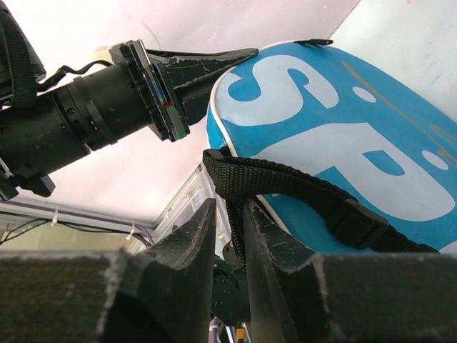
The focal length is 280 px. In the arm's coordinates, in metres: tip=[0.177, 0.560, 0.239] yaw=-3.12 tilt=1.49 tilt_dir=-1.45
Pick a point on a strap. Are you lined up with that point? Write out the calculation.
Strap: at (238, 178)
Going straight down, the gripper lands at: (397, 265)
Error right in the image ~ 0.023 m, ignoring height (the point only appears left of the landing spot because of the viewpoint)
Error up in the image ~ 0.002 m
Image right, in the arm's axes = (cos(yaw), sin(yaw)) = (cos(-3.12), sin(-3.12)) = (-1.000, -0.022)
Image up, in the arm's axes = (-sin(yaw), cos(yaw)) = (0.022, -1.000)
Move = error right * image right + error up * image up = 0.023 * (-1.000, -0.022) + 0.002 * (0.022, -1.000) = (-0.023, -0.003) m
Target = tip + move = (0.177, 0.560) + (-0.023, -0.003) = (0.154, 0.557) m
Length of the move = sqrt((-0.023)**2 + (-0.003)**2) = 0.023 m
Lined up (within 0.02 m)? 0.023 >= 0.02, so no
